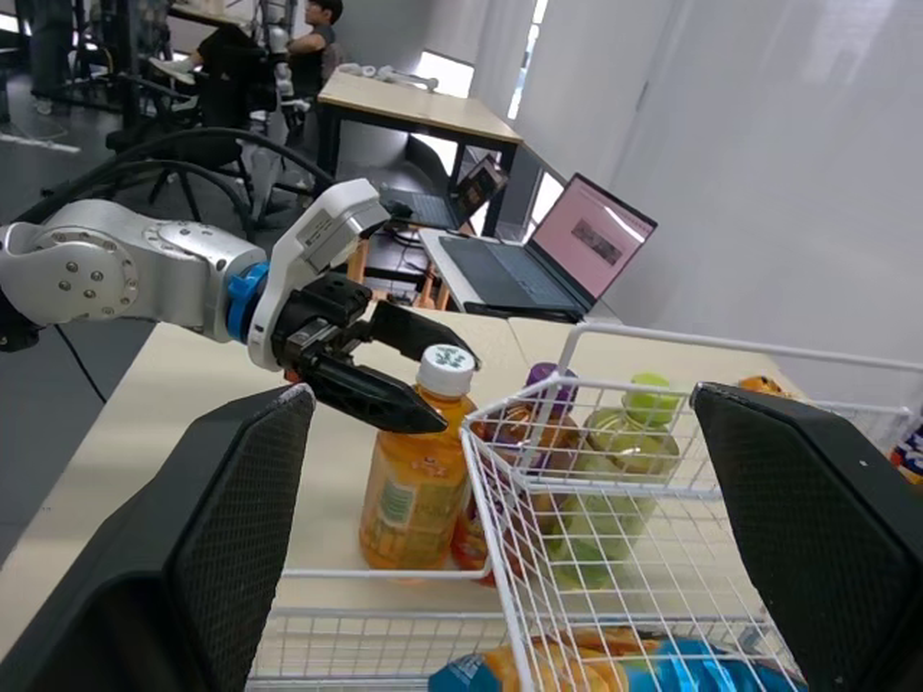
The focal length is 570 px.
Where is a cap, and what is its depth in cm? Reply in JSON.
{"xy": [447, 366], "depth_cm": 30.6}
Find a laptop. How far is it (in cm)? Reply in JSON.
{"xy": [501, 267], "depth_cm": 125.6}
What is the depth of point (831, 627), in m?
0.067
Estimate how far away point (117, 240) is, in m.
0.291
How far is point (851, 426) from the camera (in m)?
0.075
